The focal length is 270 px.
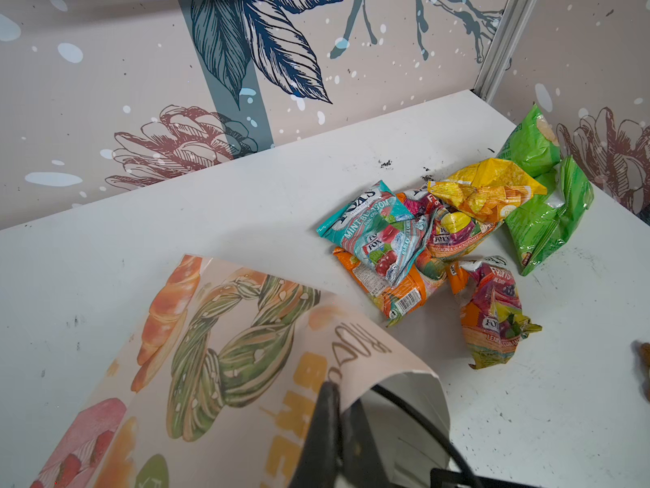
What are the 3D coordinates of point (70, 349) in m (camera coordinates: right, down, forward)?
(-0.326, 0.127, 0.370)

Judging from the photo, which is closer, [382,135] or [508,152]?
[508,152]

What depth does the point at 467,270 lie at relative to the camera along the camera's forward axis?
0.336 m

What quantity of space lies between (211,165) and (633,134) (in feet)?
2.606

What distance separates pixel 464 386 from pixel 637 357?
0.773 feet

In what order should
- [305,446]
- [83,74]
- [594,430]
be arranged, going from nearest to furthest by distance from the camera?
[305,446], [594,430], [83,74]

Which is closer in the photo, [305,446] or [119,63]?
[305,446]

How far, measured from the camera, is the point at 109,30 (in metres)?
0.373

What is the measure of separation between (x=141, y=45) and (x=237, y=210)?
0.830ft

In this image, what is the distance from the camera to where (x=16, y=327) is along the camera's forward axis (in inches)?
15.27

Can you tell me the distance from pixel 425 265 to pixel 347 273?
11.3 cm

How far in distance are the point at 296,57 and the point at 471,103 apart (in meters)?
0.439

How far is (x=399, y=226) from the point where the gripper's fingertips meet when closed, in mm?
316

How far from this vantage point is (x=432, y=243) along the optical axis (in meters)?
0.409

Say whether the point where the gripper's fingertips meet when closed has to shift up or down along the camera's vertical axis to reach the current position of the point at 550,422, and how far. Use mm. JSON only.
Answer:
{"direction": "down", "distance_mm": 142}

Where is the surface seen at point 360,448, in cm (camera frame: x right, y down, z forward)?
(0.9, 4.6, 6.6)

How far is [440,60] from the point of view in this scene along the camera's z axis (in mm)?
610

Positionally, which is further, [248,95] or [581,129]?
[581,129]

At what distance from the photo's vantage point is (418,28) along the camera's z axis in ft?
1.766

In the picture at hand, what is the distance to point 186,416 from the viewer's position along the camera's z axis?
0.471ft

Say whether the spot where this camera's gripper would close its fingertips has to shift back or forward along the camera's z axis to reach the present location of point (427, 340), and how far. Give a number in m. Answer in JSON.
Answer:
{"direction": "forward", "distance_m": 0.264}

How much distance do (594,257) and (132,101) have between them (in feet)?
2.507

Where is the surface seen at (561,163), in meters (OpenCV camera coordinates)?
(0.309, -0.098, 0.342)

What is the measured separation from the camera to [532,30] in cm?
56.0

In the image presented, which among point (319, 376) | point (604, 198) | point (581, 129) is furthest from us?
point (581, 129)

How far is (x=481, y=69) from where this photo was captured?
0.670 meters

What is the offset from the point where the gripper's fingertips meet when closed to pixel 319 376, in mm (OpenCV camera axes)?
(-5, -3, 7)
